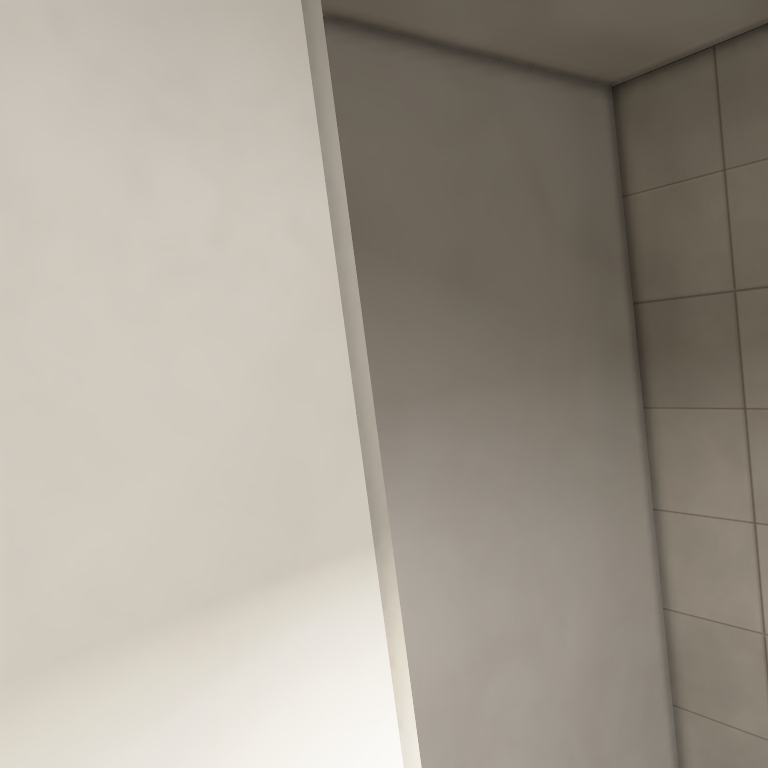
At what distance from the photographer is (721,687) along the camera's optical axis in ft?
5.01

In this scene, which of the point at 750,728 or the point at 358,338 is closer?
the point at 358,338

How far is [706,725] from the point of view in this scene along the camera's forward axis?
61.82 inches

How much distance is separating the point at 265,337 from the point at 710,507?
144.7 centimetres

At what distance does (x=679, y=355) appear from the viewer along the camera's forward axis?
1486mm

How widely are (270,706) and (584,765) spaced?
135.5cm

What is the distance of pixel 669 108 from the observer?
142.1 cm

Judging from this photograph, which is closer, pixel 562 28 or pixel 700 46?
pixel 562 28

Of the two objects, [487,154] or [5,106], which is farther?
[487,154]

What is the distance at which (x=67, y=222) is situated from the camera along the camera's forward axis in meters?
0.26

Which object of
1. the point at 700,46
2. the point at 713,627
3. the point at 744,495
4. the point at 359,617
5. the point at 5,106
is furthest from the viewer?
the point at 713,627

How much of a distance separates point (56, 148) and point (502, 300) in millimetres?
1064

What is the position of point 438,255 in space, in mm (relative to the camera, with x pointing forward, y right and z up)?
(1151, 96, 225)

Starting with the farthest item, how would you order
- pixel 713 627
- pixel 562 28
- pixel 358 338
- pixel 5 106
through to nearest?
1. pixel 713 627
2. pixel 562 28
3. pixel 358 338
4. pixel 5 106

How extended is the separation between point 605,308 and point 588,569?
22.70 inches

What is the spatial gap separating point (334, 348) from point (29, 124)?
161 mm

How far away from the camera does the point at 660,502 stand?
1.57 meters

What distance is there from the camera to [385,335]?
1071 mm

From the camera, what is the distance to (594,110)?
4.812ft

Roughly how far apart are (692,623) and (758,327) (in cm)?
71.7

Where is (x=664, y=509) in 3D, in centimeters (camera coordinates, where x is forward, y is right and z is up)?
(157.0, 67.1, -30.0)

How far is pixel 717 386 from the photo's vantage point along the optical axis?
1.43 meters

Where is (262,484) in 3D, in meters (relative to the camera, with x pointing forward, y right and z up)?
(0.309, -0.057, -0.047)
